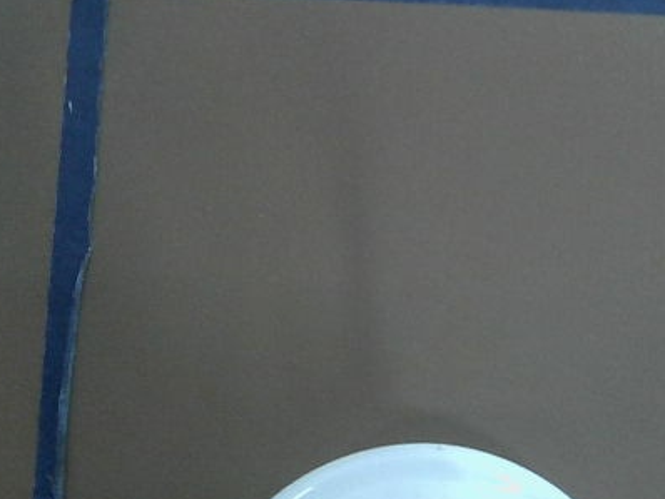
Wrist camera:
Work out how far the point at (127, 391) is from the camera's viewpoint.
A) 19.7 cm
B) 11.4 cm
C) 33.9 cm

A

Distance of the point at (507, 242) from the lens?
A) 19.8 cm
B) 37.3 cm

A

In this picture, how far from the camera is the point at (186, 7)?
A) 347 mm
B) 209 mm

B

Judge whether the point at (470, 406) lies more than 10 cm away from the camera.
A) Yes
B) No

A

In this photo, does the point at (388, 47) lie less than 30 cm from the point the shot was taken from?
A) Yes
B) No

A

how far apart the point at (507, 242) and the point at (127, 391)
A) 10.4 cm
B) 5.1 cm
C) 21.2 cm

A

